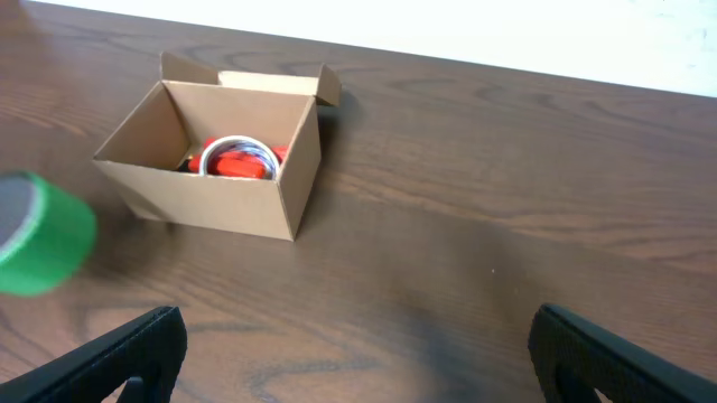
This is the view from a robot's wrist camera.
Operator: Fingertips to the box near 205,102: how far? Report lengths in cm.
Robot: Approximately 42.3 cm.
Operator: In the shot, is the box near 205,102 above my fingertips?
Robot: Yes.
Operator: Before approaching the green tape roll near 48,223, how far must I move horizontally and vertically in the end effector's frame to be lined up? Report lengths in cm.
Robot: The sideways and vertical offset from the gripper's axis to the green tape roll near 48,223 is 23.7 cm to the left and 6.0 cm down.
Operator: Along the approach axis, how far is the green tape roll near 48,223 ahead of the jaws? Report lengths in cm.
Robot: It's 17.0 cm.
